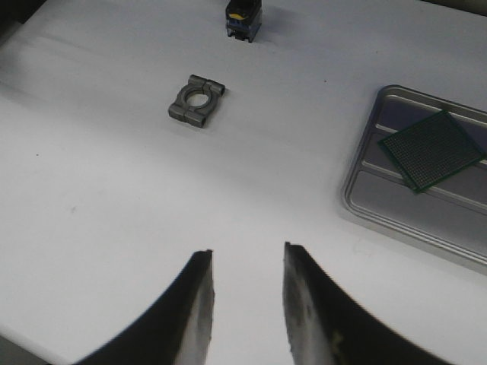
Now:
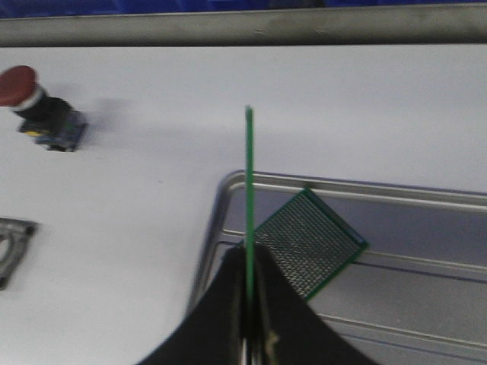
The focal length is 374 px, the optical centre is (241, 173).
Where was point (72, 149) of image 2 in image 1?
[251, 40]
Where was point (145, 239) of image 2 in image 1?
[313, 118]
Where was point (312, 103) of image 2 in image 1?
[452, 51]
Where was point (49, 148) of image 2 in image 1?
[230, 35]
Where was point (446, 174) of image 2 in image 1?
out of view
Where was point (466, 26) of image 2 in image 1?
out of view
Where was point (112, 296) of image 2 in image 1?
[287, 150]
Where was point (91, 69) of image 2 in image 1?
out of view
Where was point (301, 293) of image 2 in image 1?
[436, 176]
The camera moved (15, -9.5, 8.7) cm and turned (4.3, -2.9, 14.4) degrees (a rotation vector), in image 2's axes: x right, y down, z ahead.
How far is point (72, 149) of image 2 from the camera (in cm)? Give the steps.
Same point in image 1: (251, 40)
Lens distortion: small
Without the rotation = (251, 40) rotated by (-4.3, 2.9, -14.4) degrees = (240, 70)
Parallax in x = 240 − 72 = 168 px
Pixels from centre = 240 − 241 = -1 px
Depth = (focal length × move right − pixels from centre × move ahead) / parallax = (374 × 15 − (-1) × 8.7) / 168 = (5610 − (-8.7)) / 168 = 5618.7 / 168 = 33.4 cm
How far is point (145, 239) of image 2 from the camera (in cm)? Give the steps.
Same point in image 1: (313, 118)
Lens distortion: small
Without the rotation = (313, 118) rotated by (-4.3, 2.9, -14.4) degrees = (319, 127)
Parallax in x = 319 − 145 = 174 px
Pixels from centre = 319 − 241 = 78 px
Depth = (focal length × move right − pixels from centre × move ahead) / parallax = (374 × 15 − 78 × 8.7) / 174 = (5610 − 678.6) / 174 = 4931.4 / 174 = 28.3 cm
